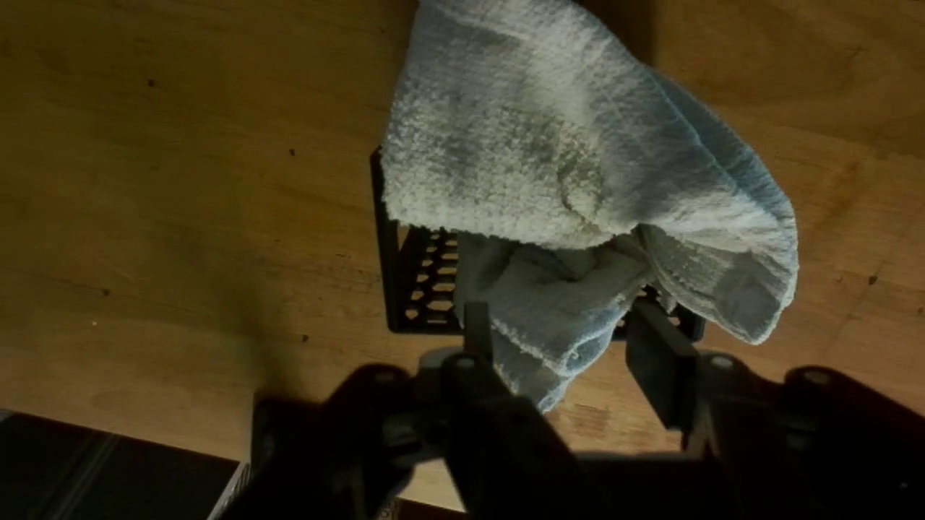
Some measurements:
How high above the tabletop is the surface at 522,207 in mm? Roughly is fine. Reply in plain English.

Measured up from the tabletop, the surface at 522,207 is at 154 millimetres.

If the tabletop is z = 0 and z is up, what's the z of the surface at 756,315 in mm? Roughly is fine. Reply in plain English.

Measured up from the tabletop, the surface at 756,315 is at 167 millimetres.

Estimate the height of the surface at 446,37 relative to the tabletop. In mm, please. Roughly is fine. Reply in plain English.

The surface at 446,37 is 153 millimetres above the tabletop.

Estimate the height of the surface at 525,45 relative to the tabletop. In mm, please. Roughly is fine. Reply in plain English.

Relative to the tabletop, the height of the surface at 525,45 is 156 millimetres.

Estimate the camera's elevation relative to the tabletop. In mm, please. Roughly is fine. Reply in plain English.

The camera is 324 millimetres above the tabletop.

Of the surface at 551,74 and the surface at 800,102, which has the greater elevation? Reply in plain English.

The one that's higher is the surface at 551,74.

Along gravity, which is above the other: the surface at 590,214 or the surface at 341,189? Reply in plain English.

The one that's higher is the surface at 590,214.

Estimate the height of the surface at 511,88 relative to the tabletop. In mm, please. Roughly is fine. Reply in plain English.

The surface at 511,88 is 155 millimetres above the tabletop.

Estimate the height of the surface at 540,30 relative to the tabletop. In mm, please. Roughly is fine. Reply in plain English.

Measured up from the tabletop, the surface at 540,30 is at 157 millimetres.

